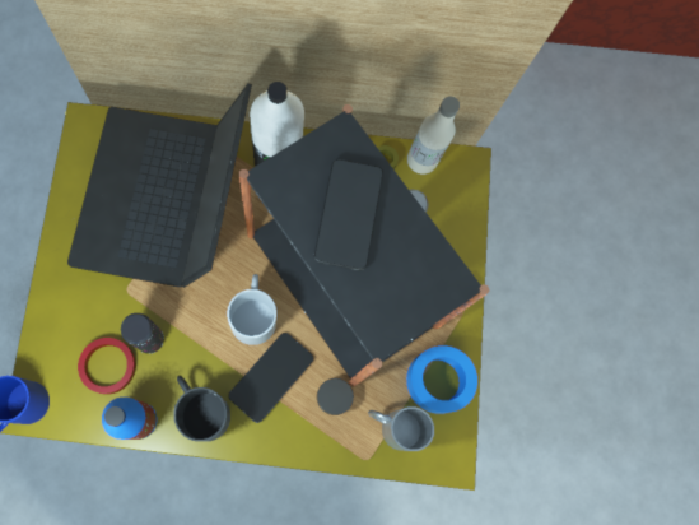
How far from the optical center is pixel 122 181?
4.345 ft

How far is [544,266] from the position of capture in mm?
2312

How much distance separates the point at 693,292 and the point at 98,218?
186.5 cm

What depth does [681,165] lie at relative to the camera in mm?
2446

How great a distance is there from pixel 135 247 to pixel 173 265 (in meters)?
0.080

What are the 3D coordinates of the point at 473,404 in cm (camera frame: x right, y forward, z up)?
(22.0, 130.2, -25.5)

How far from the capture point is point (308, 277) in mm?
1315

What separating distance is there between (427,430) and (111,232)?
67.4 centimetres

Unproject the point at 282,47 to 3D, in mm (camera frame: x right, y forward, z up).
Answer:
(-122, 1279, 387)

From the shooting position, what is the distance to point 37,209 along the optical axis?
2.191 m

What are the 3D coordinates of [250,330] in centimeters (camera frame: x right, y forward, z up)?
(-18.2, 128.7, -12.5)

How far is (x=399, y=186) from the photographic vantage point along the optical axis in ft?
3.445

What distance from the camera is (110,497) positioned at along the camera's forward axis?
2004mm

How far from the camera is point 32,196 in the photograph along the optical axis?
2.200 metres

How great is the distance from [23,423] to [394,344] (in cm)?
67.5

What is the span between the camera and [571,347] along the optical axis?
225.5 cm
